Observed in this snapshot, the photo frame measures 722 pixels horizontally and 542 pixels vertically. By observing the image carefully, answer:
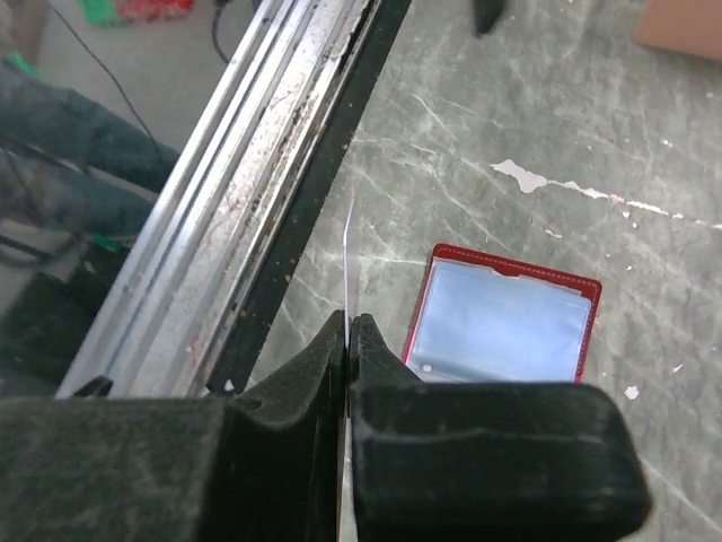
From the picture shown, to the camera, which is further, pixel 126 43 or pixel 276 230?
pixel 126 43

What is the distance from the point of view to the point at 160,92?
133.2 centimetres

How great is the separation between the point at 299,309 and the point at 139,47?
1486 millimetres

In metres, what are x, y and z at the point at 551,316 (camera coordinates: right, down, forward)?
(0.108, 0.029, 0.264)

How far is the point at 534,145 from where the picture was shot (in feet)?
1.004

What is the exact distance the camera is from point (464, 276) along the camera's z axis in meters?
0.278

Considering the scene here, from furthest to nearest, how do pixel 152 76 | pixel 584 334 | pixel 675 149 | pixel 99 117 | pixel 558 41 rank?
pixel 152 76 > pixel 99 117 > pixel 558 41 > pixel 675 149 > pixel 584 334

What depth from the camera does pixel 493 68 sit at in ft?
1.071

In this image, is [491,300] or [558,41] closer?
[491,300]

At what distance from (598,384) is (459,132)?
0.189 metres

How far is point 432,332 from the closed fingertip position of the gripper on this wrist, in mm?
133

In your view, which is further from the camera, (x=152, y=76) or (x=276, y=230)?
(x=152, y=76)

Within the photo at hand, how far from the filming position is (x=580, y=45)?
321 millimetres

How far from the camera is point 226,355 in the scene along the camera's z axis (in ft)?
1.038

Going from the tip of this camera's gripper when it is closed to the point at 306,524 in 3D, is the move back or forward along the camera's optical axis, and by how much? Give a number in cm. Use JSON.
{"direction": "back", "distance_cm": 8.5}

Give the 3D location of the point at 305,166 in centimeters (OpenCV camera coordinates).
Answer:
(-4.8, -7.6, 33.3)

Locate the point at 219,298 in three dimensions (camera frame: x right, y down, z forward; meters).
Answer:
(-0.105, 0.022, 0.309)

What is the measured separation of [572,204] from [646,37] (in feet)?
0.447

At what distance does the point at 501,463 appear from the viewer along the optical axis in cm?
3.1

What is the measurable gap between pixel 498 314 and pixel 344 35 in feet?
0.815

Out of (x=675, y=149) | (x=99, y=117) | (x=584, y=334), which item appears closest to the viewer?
(x=584, y=334)

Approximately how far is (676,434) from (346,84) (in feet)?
1.051

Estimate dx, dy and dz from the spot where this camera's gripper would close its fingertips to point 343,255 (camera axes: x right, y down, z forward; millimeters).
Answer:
(-15, -25, 154)

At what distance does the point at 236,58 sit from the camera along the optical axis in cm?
35.9

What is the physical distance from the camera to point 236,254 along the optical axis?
1.038ft

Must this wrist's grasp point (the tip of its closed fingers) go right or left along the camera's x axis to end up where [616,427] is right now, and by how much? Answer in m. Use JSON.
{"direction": "right", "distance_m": 0.022}

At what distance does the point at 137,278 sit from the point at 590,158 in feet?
1.080
